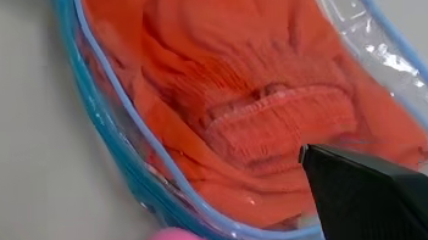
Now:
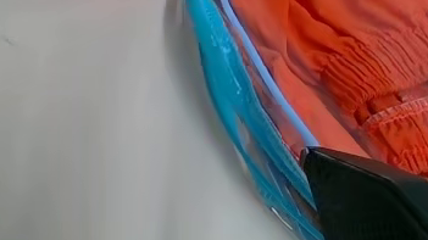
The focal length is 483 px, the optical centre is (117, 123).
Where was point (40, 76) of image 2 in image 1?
out of view
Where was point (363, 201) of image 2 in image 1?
on the gripper
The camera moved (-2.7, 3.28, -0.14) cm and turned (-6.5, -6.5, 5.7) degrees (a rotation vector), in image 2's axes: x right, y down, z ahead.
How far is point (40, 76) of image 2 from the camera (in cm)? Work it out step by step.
Match in image 1: out of view, so can't triangulate
Depth: about 24.4 cm
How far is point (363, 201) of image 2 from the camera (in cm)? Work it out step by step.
Match in image 1: it moves with the camera, so can't triangulate
Depth: about 7.9 cm
